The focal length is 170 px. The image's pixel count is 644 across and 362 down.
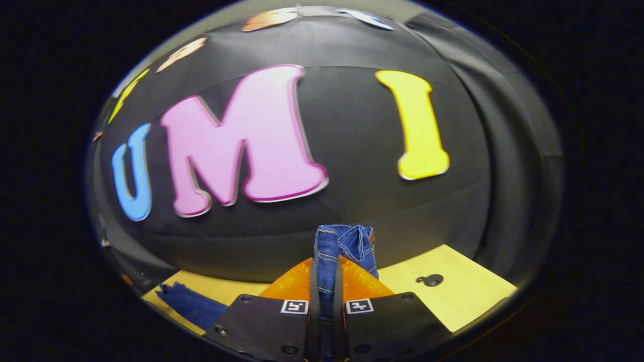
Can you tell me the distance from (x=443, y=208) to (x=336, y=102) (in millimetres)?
477

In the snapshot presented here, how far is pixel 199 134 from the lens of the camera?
298 millimetres

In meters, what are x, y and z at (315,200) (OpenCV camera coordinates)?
(-0.017, 0.040, 0.364)

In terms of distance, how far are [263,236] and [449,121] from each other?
0.67 m

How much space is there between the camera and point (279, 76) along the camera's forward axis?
29.6 centimetres

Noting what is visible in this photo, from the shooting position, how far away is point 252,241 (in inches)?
14.66

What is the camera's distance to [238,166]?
32.8cm

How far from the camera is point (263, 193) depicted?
34.7 cm

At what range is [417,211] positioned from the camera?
0.40m

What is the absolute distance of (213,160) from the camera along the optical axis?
1.037ft

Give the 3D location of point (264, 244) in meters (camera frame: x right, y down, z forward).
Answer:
(-0.153, 0.178, 0.379)

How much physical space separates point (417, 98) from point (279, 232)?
55.5 cm

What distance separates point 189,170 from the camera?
1.017 ft

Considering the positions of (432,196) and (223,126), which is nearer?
(223,126)

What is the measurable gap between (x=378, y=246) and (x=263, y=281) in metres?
0.40
